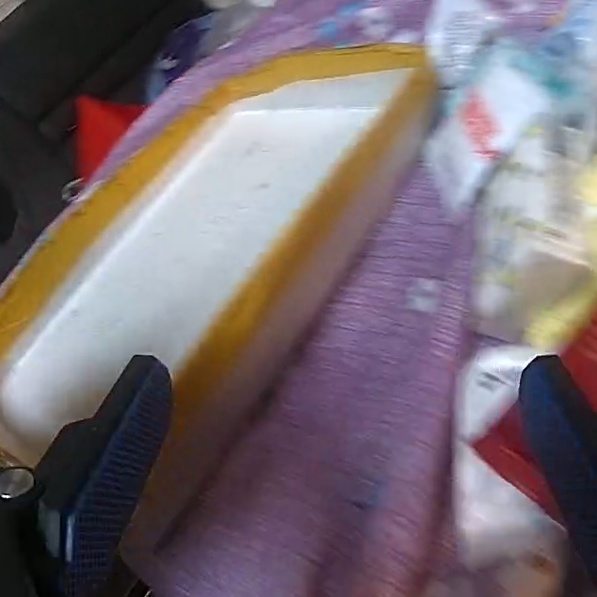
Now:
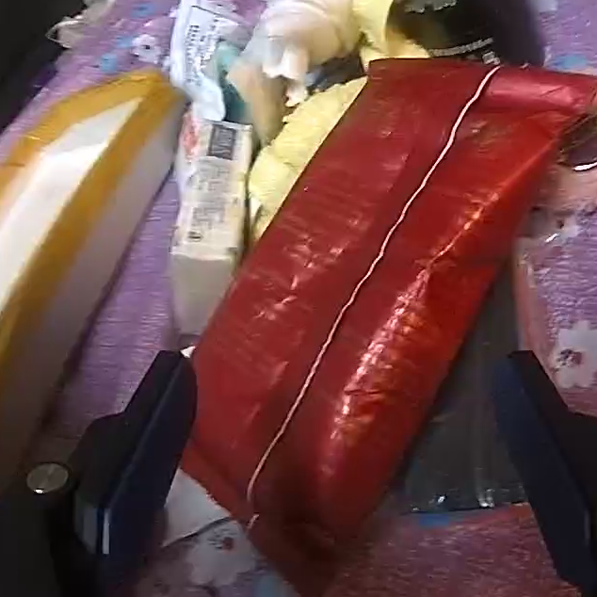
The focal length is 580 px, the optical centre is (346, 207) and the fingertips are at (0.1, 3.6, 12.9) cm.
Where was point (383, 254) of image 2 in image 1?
out of view
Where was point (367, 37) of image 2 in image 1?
out of view
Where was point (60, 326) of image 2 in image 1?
[302, 299]
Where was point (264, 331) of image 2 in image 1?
out of view
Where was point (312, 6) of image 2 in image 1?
out of view
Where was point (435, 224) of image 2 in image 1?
out of view
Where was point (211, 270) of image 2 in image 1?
[563, 272]
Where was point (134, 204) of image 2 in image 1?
[387, 182]
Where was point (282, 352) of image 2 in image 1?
out of view
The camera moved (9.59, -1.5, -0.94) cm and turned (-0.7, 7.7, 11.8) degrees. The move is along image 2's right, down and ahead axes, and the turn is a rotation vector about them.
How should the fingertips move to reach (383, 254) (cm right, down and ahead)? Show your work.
In image 1: out of view, so can't triangulate
Estimated depth ≈ 15.5 cm
Right of the camera = (x - centre x) · depth / focal length = (383 - 346) · 15.5 / 580 = 1.0 cm
Down from the camera = (y - centre y) · depth / focal length = (254 - 207) · 15.5 / 580 = 1.3 cm
Offset = (right, down, depth) - fingertips = (1.0, 1.3, 15.5) - (0.1, 3.6, 12.9) = (0.9, -2.3, 2.6) cm
Between the fingers? no
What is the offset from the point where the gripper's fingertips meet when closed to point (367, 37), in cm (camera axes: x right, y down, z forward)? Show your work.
In image 1: out of view, so can't triangulate
Estimated depth ≈ 22.6 cm
Right of the camera ≈ 0.8 cm
Down from the camera ≈ -6.9 cm
Offset = (right, down, depth) - fingertips = (0.8, -6.9, 22.6) - (0.1, 3.6, 12.9) = (0.7, -10.5, 9.7) cm
Between the fingers? no
